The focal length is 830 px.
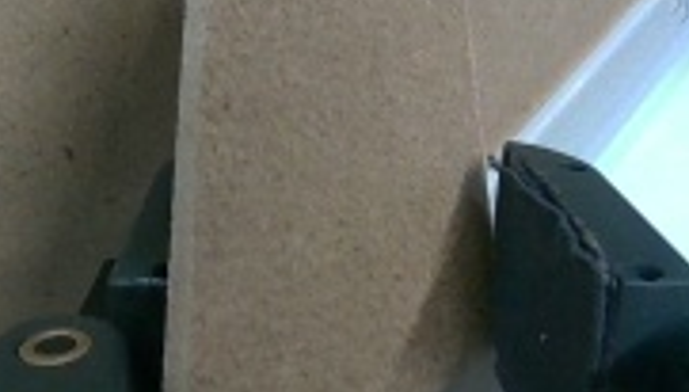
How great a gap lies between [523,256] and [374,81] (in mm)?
26

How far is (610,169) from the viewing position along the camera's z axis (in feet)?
0.710

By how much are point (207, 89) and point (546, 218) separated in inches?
1.49

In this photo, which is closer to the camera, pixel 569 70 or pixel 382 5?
pixel 382 5

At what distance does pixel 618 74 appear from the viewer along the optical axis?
0.231m

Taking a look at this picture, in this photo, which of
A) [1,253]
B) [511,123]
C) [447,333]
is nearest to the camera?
[447,333]

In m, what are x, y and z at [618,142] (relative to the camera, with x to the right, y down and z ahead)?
(0.072, -0.014, 0.221)

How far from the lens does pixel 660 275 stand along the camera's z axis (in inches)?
3.07

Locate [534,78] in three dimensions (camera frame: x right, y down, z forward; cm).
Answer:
(4.9, -3.0, 21.6)

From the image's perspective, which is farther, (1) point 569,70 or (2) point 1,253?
(1) point 569,70

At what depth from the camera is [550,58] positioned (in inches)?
8.64

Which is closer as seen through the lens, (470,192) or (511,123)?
(470,192)

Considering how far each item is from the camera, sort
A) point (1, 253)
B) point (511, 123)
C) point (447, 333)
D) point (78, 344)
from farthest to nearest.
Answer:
point (511, 123)
point (1, 253)
point (447, 333)
point (78, 344)

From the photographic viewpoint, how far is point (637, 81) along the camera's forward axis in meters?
0.232

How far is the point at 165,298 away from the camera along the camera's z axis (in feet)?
0.255

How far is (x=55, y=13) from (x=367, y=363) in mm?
88

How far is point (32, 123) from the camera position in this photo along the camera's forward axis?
13.6 cm

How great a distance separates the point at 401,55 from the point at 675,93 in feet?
0.518

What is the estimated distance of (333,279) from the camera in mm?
86

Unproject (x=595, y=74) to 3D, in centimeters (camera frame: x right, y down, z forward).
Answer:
(6.8, -3.3, 22.8)

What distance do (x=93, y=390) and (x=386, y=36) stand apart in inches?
2.15

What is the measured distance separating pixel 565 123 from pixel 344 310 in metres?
0.147

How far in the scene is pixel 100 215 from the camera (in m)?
0.144
